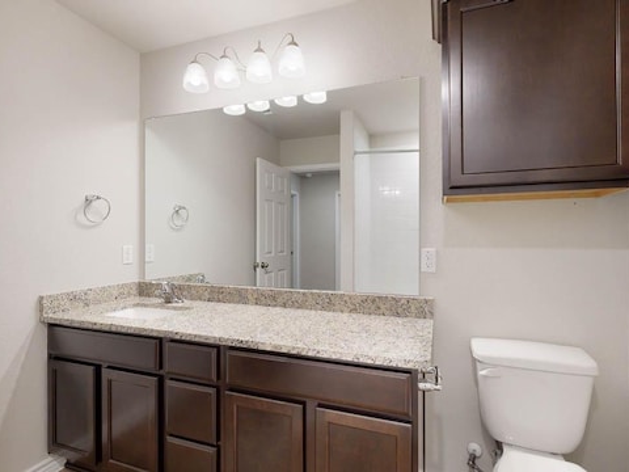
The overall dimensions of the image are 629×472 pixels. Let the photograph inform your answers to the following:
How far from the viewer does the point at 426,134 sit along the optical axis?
5.99 feet

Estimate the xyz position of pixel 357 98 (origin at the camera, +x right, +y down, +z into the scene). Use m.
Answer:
(0.22, -0.70, 1.94)

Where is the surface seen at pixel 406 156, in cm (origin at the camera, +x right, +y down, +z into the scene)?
(45, -39, 185)

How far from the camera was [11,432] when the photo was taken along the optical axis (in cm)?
182

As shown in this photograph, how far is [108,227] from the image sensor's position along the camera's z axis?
2.28m

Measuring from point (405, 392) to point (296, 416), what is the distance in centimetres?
42

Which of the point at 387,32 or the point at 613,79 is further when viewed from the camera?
the point at 387,32

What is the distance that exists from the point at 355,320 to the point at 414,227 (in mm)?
530

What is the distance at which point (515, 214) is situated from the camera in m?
1.70

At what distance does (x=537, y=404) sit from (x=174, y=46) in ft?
8.79

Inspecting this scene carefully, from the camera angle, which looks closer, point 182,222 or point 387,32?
point 387,32

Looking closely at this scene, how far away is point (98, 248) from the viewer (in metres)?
2.22

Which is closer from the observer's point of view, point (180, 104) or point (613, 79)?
point (613, 79)

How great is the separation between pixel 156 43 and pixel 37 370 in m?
1.95

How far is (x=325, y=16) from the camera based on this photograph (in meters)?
2.02

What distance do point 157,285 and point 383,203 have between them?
59.1 inches

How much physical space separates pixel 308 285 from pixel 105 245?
1.23 meters

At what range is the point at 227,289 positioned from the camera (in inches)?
88.8

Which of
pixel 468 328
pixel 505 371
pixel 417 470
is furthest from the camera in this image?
pixel 468 328

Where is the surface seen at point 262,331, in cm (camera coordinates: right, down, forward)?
(-22, 40, 161)

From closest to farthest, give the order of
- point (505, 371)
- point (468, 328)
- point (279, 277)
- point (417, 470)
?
point (417, 470)
point (505, 371)
point (468, 328)
point (279, 277)

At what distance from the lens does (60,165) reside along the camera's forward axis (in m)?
2.02

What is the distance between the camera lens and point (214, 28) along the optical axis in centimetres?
219
